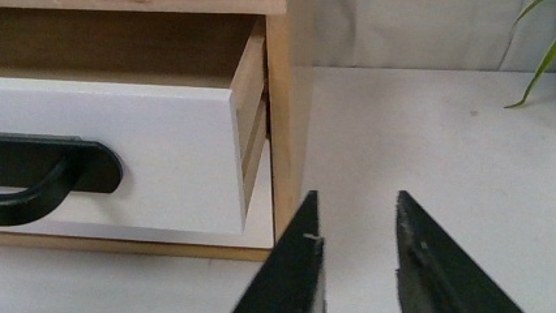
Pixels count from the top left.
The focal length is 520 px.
<question>In which direction and by how much should the end effector translate sideways to align with the handle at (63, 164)?</question>
<answer>0.112 m left, approximately.</answer>
<question>Tell me whether the drawer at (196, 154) sits left of the fingers. True or false?</question>
<answer>True.</answer>
<question>Tell me how much farther the gripper must advance to line up with the handle.</question>
<answer>That'd be 0.100 m.</answer>
<question>What distance separates the drawer from the camera?</question>
<answer>That's 0.223 m.</answer>
